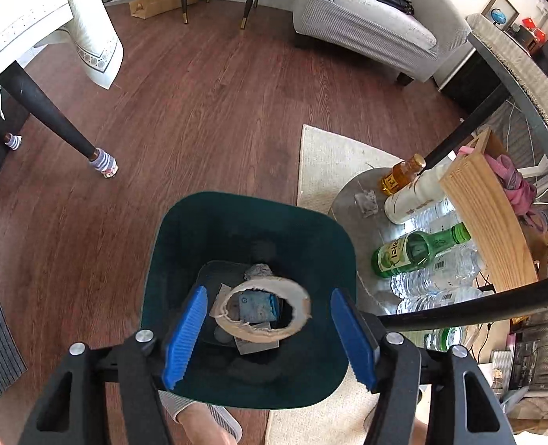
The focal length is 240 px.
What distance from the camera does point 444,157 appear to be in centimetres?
40.2

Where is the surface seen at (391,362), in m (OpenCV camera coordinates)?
(0.038, 0.045, 0.062)

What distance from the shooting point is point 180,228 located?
277 mm

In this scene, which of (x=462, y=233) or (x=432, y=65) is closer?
(x=462, y=233)

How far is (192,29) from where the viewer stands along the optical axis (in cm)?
81.6

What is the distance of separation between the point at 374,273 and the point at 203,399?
14.53 inches

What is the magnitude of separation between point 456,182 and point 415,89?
118.8 centimetres

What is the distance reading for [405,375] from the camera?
0.052m

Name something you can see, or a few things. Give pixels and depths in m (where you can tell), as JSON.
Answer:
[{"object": "torn tape ring", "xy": [265, 312]}, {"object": "grey wad", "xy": [258, 270]}, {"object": "amber bottle", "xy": [401, 173], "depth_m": 0.440}, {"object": "green glass bottle", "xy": [419, 247]}, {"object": "wooden box", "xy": [486, 218]}, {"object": "white bottle", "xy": [415, 198], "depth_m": 0.395}]

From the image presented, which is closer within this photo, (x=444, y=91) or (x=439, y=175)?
(x=439, y=175)

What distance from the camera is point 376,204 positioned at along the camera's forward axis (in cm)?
48.5

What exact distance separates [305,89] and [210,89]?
1.089ft

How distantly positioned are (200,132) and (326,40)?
683 millimetres

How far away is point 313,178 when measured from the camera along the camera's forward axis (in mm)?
632

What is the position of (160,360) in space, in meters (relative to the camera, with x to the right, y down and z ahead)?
(-0.036, 0.044, 0.062)

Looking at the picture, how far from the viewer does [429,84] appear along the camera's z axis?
3.701ft

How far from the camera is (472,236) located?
0.783 ft
